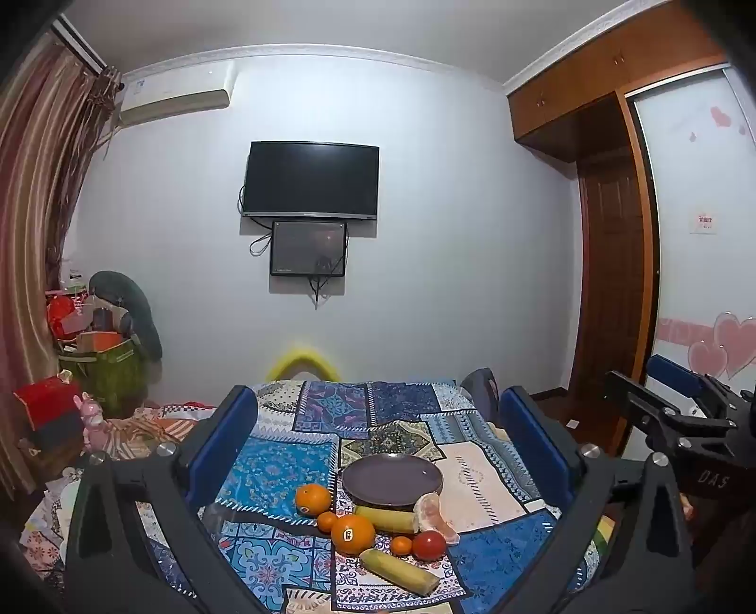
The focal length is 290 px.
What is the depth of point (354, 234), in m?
1.569
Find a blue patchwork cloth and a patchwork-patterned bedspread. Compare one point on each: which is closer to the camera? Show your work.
Blue patchwork cloth: pixel (397, 399), depth ≈ 84.9 cm
Patchwork-patterned bedspread: pixel (313, 429), depth ≈ 67.1 cm
Comparison: 67.1 < 84.9
Closer to the camera: patchwork-patterned bedspread
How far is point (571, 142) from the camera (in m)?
1.543
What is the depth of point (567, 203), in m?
1.944
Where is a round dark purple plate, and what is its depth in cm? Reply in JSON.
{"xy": [387, 480], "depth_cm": 49.8}
